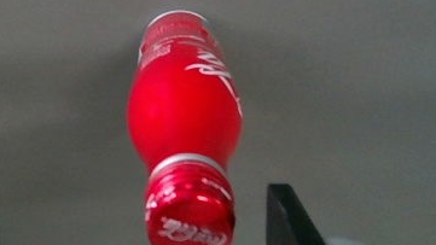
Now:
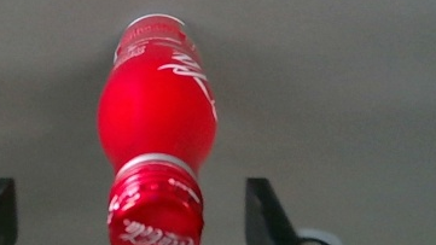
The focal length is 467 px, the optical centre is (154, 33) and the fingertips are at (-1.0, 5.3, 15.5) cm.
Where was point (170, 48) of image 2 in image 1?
[195, 47]
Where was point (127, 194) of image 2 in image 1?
[163, 193]
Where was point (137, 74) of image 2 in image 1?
[164, 74]
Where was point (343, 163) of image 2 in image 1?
[364, 153]
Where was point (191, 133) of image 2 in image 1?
[219, 132]
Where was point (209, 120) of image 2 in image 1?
[235, 117]
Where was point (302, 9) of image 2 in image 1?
[321, 2]
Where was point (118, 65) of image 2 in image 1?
[145, 65]
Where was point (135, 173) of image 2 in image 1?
[170, 172]
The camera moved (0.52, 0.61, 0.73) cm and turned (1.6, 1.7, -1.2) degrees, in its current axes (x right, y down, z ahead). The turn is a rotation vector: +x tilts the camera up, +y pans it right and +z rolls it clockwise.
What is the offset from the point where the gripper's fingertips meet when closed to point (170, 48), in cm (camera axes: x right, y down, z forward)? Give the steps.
In image 1: (195, 47)
Lens distortion: small
Corrected for the turn = (195, 47) rotated by (-1.6, -1.7, 1.2) degrees = (181, 61)
Shift in y = 61 - 48 = 13 px
Pixels from centre = 61 - 33 = 28 px
Depth = (focal length * move down - pixels from centre * move ahead) / shift = (467 * 0.61 - 28 * 0.73) / 13 = (284.87 - 20.44) / 13 = 264.43 / 13 = 20.3 cm
Right of the camera = (x - centre x) * depth / focal length = (170 - 154) * 20.3 / 467 = 0.7 cm
Down from the camera = (y - centre y) * depth / focal length = (48 - 33) * 20.3 / 467 = 0.7 cm
Offset = (right, down, depth) - fingertips = (0.7, 0.7, 20.3) - (-1.0, 5.3, 15.5) = (1.7, -4.6, 4.8) cm
Between the fingers? no
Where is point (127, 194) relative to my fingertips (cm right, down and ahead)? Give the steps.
In image 1: (163, 193)
Lens distortion: small
Corrected for the turn = (163, 193) rotated by (-1.6, -1.7, 1.2) degrees = (146, 208)
Shift in x = 146 - 127 = 19 px
Pixels from centre = 146 - 154 = -8 px
Depth = (focal length * move right - pixels from centre * move ahead) / shift = (467 * 0.52 - (-8) * 0.73) / 19 = (242.84 - (-5.84)) / 19 = 248.68 / 19 = 13.1 cm
Right of the camera = (x - centre x) * depth / focal length = (127 - 154) * 13.1 / 467 = -0.8 cm
Down from the camera = (y - centre y) * depth / focal length = (194 - 33) * 13.1 / 467 = 4.5 cm
Offset = (right, down, depth) - fingertips = (-0.8, 4.5, 13.1) - (-1.0, 5.3, 15.5) = (0.2, -0.8, -2.4) cm
Between the fingers? maybe
